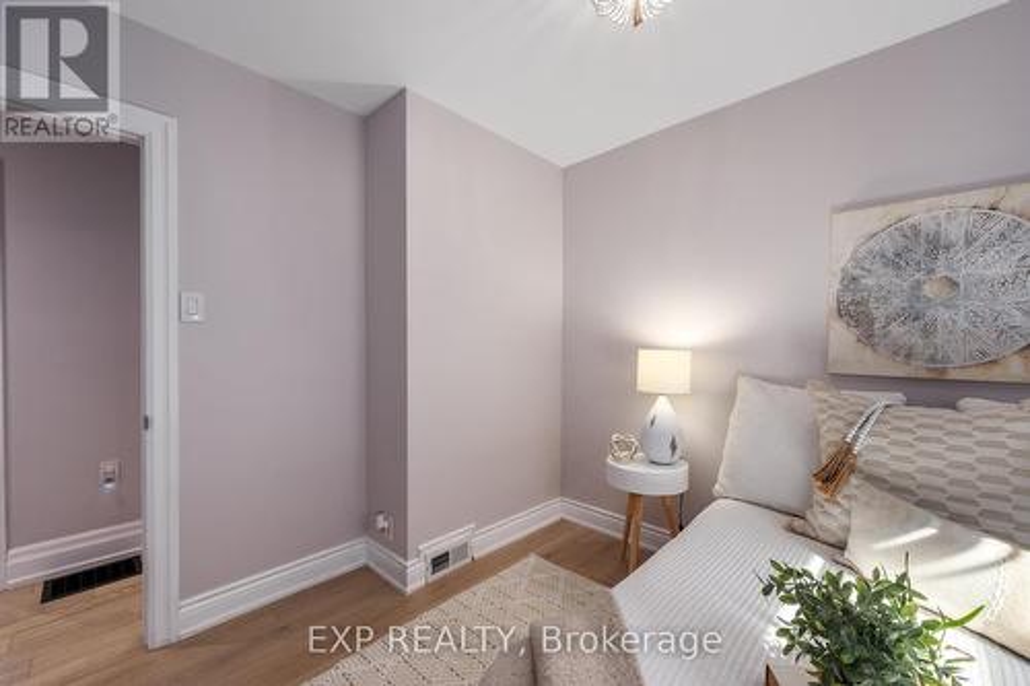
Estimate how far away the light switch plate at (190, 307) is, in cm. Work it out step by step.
Edge pixels: (192, 291), (192, 323)
Actual size ≈ 13.1 cm
Size in pixels = 323 − 291 = 32 px
Focal length ≈ 410 px
Distance from the camera = focal length × actual size ÷ size in pixels = 410 × 13.1 ÷ 32 = 167.8 cm
